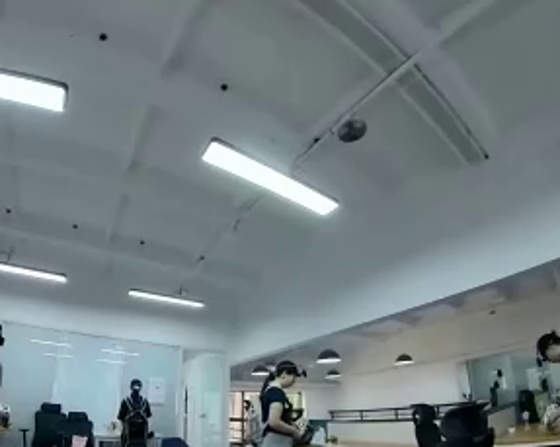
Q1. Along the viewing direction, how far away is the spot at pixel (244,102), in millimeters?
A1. 2665 mm or so.

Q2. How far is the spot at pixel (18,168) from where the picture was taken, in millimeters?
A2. 2913 mm.

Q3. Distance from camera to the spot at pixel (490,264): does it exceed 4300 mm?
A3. no

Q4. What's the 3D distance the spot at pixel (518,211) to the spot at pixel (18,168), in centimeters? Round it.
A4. About 522 cm, straight-line.

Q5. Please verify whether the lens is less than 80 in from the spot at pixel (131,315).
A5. no

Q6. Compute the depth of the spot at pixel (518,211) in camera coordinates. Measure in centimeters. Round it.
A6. About 230 cm from the camera.

